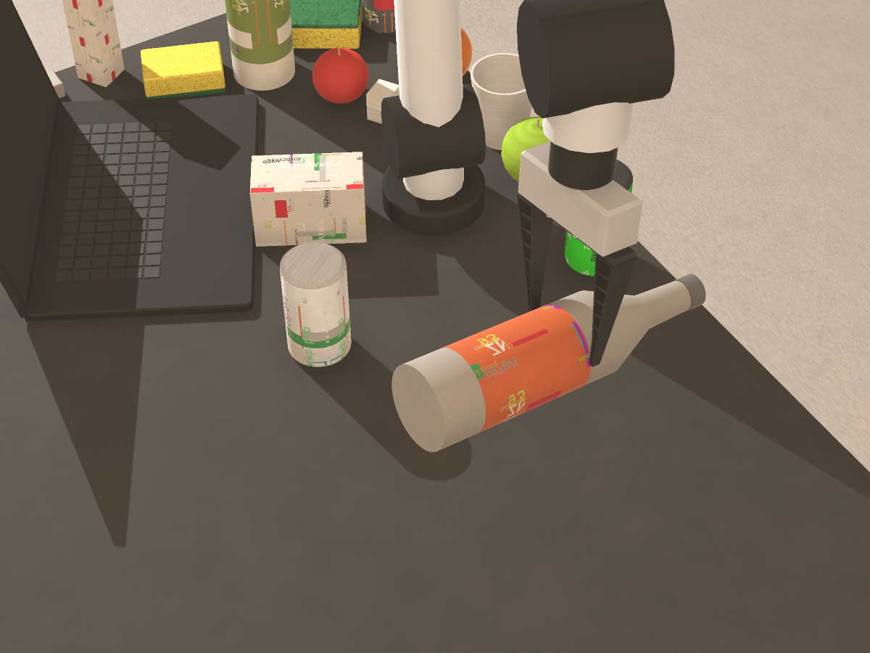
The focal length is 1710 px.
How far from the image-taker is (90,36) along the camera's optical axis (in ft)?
6.672

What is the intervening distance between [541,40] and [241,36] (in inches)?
33.68

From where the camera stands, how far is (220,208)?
75.30 inches

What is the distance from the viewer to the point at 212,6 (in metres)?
3.476

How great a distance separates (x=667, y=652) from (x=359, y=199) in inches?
23.95

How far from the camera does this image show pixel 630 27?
1.240m

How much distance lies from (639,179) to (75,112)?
4.360 feet

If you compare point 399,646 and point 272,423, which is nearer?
point 399,646

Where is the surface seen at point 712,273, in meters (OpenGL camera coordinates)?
(0.475, 0.090, -2.925)

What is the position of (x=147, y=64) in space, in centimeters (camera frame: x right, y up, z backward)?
(-34.7, 31.5, -206.0)

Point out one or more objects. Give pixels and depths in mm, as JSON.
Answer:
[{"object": "sponge", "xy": [183, 70], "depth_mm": 2051}, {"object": "can", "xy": [316, 304], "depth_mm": 1689}]

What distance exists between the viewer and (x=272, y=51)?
204.1 centimetres

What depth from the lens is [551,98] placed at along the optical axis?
4.089 feet

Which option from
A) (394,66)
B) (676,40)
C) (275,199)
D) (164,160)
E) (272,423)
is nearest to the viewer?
(272,423)

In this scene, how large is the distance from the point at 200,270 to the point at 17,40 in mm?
354

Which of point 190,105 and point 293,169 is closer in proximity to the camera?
point 293,169

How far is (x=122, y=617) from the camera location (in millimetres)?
1549

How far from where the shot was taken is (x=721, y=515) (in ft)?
5.327
